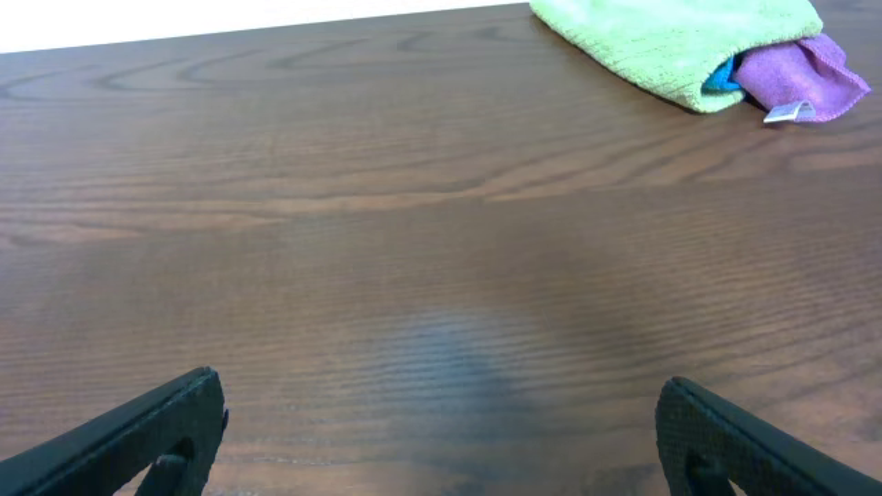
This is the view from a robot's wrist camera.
Operator: Could you estimate how far the blue cloth at (721, 83) is from the fingertips of the gripper, in m? Tell me briefly.
Robot: Estimated at 0.388 meters.
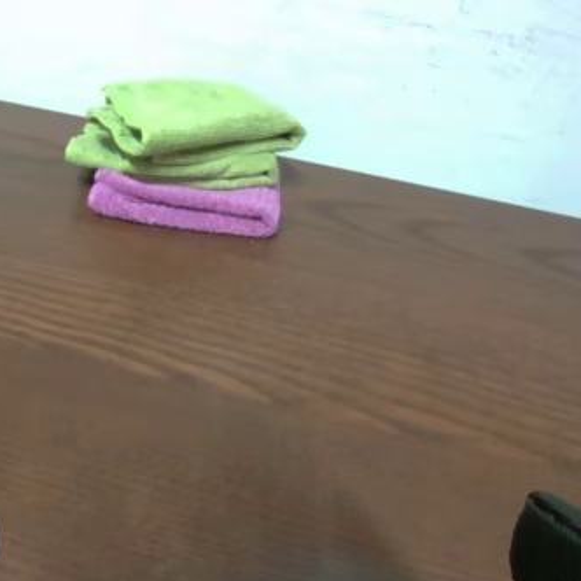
Operator: Could you estimate how far the purple cloth at (238, 210) is from the fingertips of the gripper, in m? Tell me briefly.
Robot: Estimated at 0.378 meters.
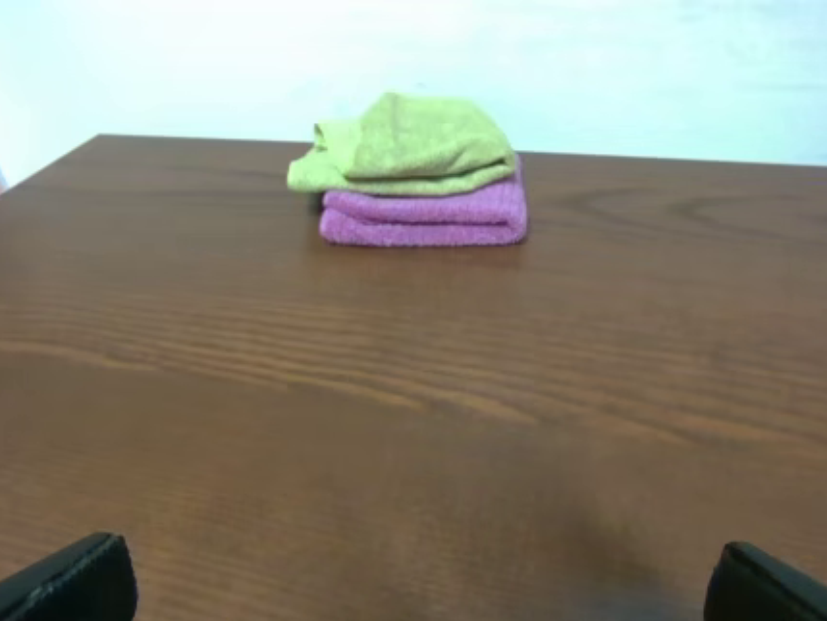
Operator: Could you estimate how far the purple cloth at (477, 218) is from the fingertips of the gripper, in m? Tell me briefly.
Robot: Estimated at 0.371 meters.
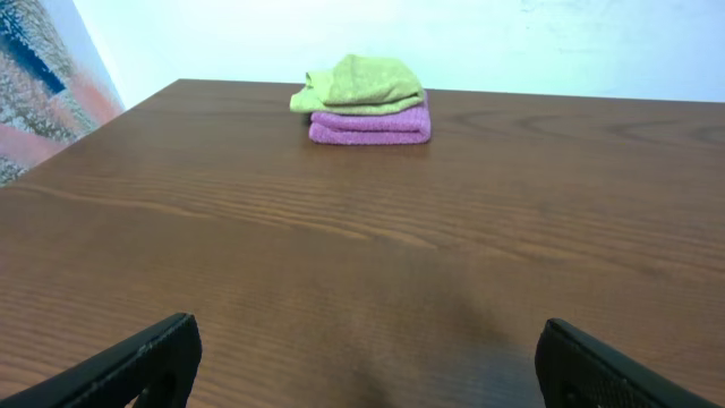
Operator: Could you estimate how far the purple cloth at (401, 128) is from the fingertips of the gripper, in m? Tell me briefly.
Robot: Estimated at 0.371 meters.
